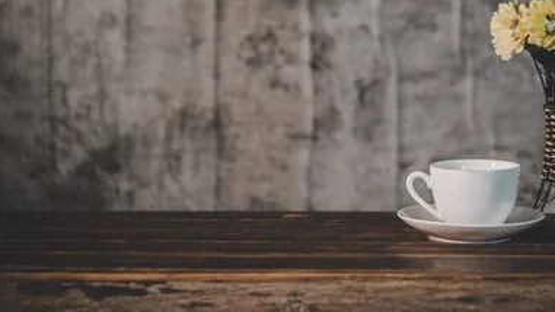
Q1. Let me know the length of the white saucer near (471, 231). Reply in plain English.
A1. 0.14 m, roughly.

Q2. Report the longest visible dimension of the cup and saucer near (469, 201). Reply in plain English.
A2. 0.14 m, roughly.

